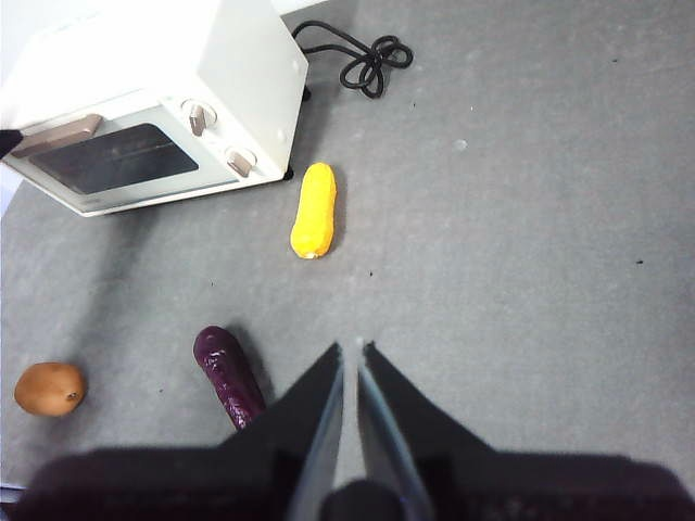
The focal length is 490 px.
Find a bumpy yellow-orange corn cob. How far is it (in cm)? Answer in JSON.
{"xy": [313, 210], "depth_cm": 55.1}
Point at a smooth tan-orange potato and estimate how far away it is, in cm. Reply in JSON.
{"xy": [49, 389], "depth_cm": 56.4}
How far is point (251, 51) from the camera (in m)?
0.568
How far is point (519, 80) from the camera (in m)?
0.571
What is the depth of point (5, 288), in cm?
78.6
